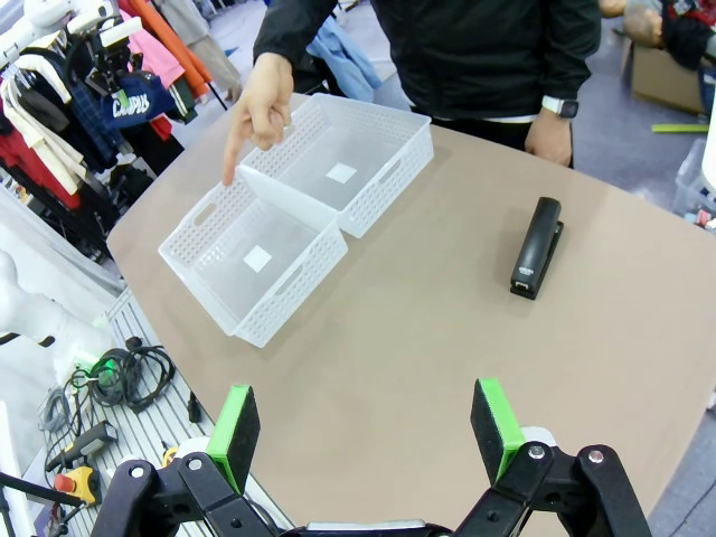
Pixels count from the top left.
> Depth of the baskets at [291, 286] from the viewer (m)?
0.536
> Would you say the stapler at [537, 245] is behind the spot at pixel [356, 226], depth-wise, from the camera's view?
no
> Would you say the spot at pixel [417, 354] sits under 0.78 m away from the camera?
yes
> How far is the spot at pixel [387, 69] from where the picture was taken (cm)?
247.5
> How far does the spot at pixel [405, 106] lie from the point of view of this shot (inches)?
88.5
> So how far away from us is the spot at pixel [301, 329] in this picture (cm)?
55.4
